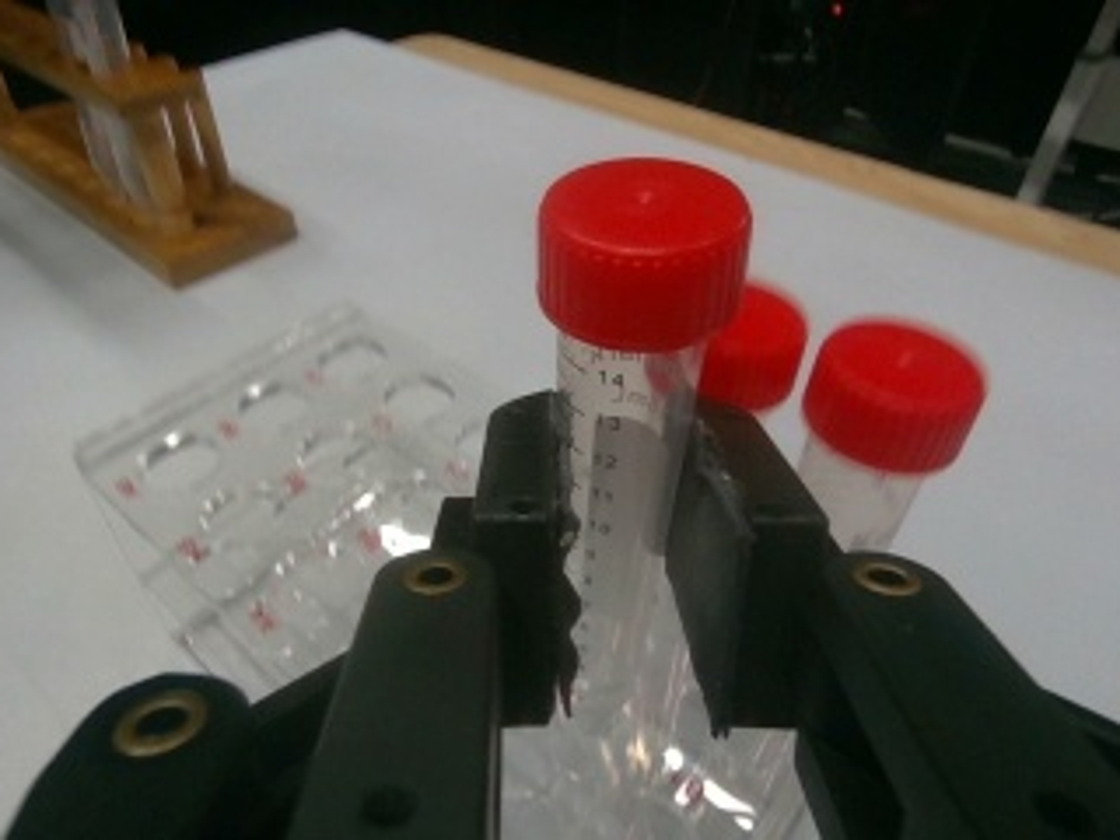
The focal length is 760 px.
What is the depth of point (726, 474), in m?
0.079
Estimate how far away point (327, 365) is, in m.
0.188
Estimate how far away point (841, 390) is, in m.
0.095
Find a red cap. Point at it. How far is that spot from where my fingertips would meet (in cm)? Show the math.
Where the fingertips would meet: pixel (601, 463), depth ≈ 11.2 cm
Red cap: pixel (642, 264), depth ≈ 5.8 cm
Forward = object depth - fingertip depth = 5.8 - 11.2 = -5.4 cm
Right of the fingertips ≈ -0.1 cm
Down from the fingertips ≈ -1.8 cm
Distance = √(forward² + right² + down²) = √((-5.4)² + (-0.1)² + (-1.8)²) = 5.7 cm
